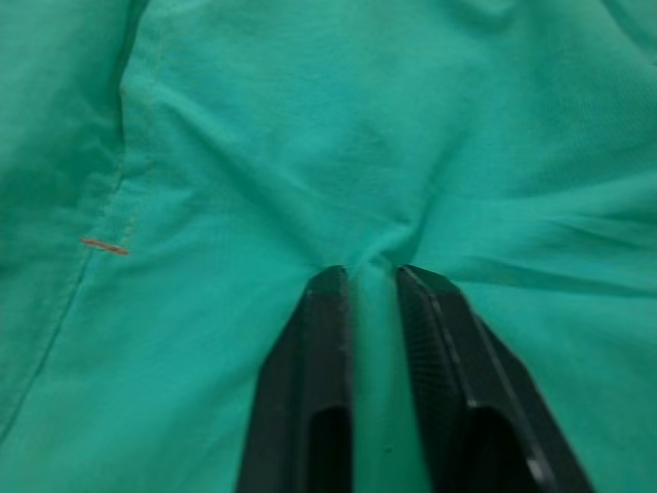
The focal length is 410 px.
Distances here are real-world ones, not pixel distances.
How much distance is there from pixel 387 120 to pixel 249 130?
0.116 feet

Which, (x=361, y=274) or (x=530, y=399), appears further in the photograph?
(x=361, y=274)

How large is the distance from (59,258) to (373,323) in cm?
7.3

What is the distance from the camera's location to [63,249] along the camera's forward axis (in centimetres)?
9.1

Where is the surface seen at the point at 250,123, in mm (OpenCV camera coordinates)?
(-20, -31, 103)

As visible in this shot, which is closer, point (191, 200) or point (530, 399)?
point (530, 399)

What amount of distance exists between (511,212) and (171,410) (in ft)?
0.299

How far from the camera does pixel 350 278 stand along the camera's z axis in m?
0.098

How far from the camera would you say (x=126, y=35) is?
0.340ft

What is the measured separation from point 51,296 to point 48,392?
2.0cm

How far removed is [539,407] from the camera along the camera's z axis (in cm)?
6.1

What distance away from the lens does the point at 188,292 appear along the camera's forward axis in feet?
0.311

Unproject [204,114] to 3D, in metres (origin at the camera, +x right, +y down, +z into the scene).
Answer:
(-0.031, -0.033, 0.102)

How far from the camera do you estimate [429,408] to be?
71mm

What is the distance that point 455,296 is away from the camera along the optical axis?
0.077 meters

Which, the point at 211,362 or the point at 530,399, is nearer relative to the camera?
the point at 530,399

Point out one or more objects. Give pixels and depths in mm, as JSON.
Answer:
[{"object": "cloth", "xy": [371, 263], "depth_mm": 99}]

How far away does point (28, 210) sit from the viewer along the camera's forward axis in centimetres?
8.7
